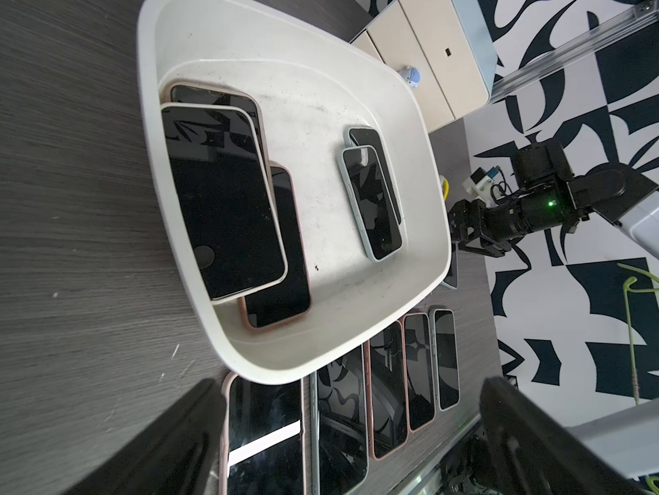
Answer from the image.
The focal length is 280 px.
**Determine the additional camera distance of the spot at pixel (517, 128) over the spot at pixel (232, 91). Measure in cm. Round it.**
43

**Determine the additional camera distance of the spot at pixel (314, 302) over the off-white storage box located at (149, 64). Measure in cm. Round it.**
15

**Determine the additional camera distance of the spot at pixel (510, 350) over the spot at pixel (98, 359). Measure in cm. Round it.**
51

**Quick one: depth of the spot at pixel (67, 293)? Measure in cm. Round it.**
19

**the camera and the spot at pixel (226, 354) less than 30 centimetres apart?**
Yes.

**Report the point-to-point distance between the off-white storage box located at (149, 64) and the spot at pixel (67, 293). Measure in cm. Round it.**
14

